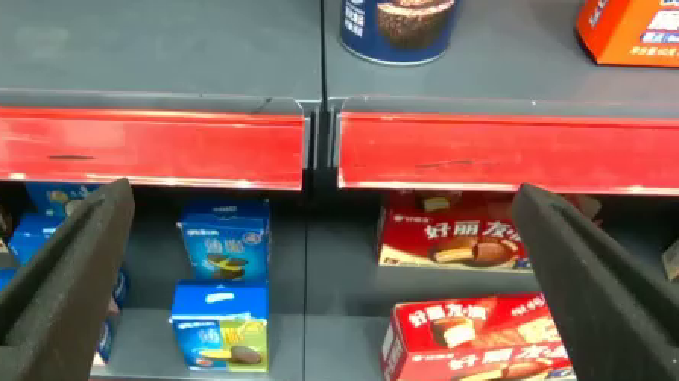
### Let me know the depth of the spot at pixel (216, 304). Measure in cm. Roughly is fine. Number only.
46

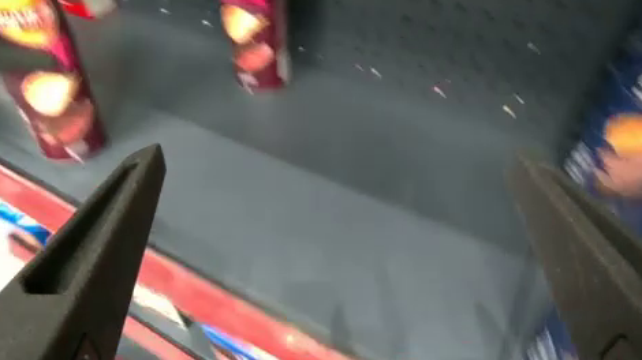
### Let me know the depth of the held can at (22, 40). Measure in cm. Roughly is fine. Number only.
35

